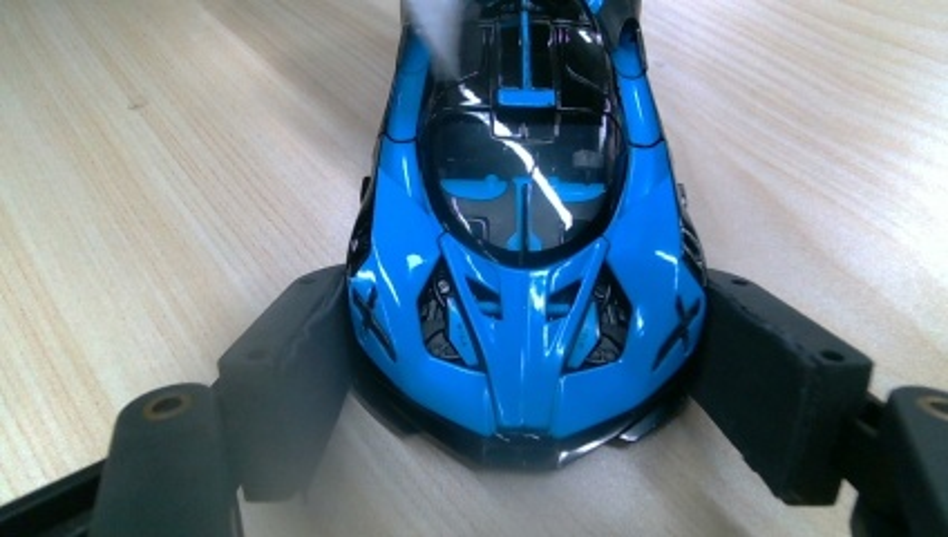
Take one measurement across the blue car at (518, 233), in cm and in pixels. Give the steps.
Actual span ~ 5.7 cm
Opposite edges: (354, 233), (694, 233)
Span in pixels = 694 - 354 = 340 px
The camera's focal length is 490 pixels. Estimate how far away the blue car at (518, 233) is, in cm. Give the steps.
Distance from the camera = focal length * actual span / span in pixels = 490 * 5.7 / 340 = 8.2 cm
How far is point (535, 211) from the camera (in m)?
0.08
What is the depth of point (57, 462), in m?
0.10
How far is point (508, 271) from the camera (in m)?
0.08
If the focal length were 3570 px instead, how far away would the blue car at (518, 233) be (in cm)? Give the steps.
Distance from the camera = focal length * actual span / span in pixels = 3570 * 5.7 / 340 = 59.9 cm
